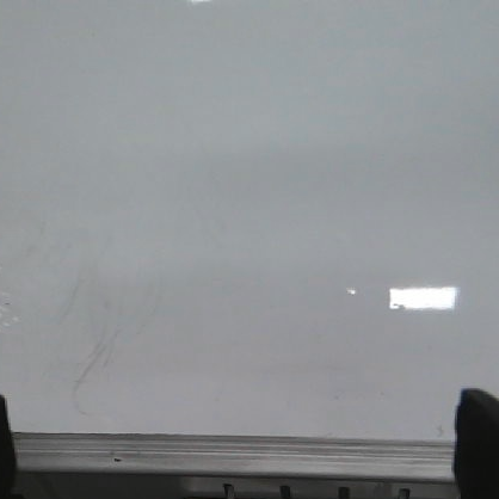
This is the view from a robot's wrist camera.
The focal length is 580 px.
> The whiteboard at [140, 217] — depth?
Approx. 29.2 cm
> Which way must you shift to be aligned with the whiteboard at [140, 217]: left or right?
Left
